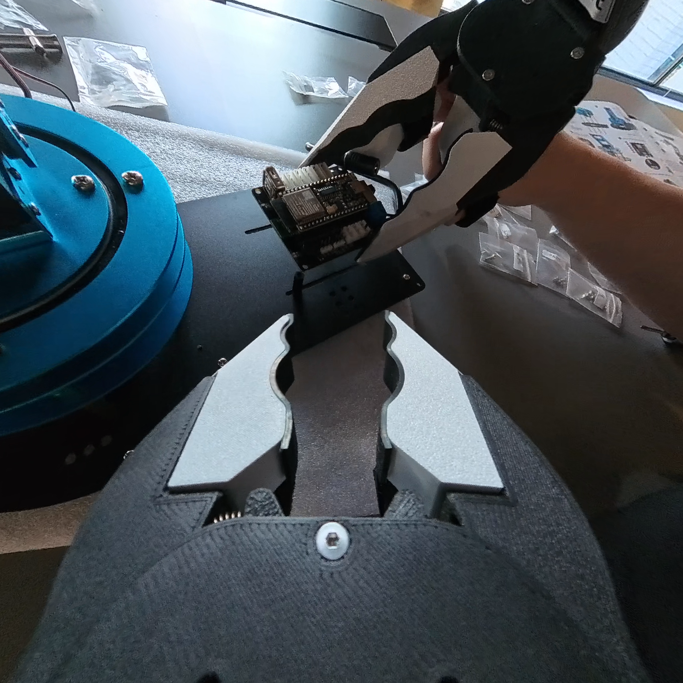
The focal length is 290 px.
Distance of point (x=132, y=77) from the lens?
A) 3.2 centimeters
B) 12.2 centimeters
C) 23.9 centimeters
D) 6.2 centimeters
C)
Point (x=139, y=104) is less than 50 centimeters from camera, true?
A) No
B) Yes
B)
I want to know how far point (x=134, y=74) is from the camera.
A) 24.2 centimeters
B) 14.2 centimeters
A)
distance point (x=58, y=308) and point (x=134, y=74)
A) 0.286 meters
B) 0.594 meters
A)
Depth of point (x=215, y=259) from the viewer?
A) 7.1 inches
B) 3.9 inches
A)
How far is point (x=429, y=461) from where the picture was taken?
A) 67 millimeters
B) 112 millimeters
A)
